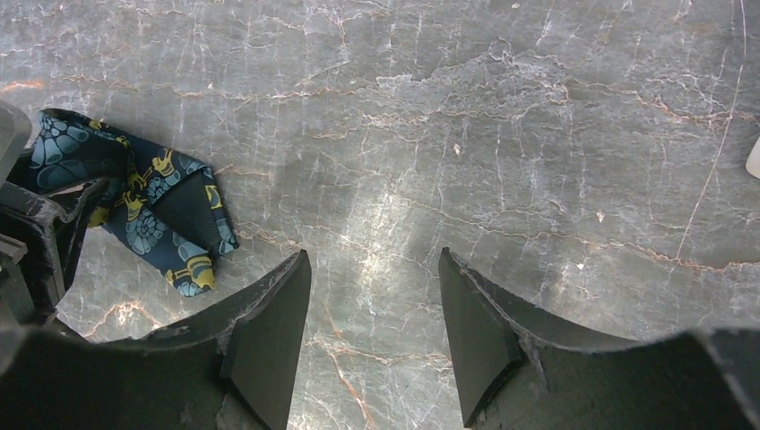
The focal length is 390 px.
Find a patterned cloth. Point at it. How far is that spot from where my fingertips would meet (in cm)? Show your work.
Where the fingertips would meet: at (373, 260), depth ≈ 15.0 cm
Patterned cloth: at (162, 181), depth ≈ 25.4 cm
Forward = object depth − fingertip depth = 25.4 − 15.0 = 10.4 cm
Right of the fingertips ≈ -14.0 cm
Down from the fingertips ≈ -4.0 cm
Total distance = √(forward² + right² + down²) = √(10.4² + (-14.0)² + (-4.0)²) = 17.9 cm
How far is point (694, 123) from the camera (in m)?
0.162
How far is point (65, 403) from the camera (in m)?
0.039
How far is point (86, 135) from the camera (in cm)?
23.3
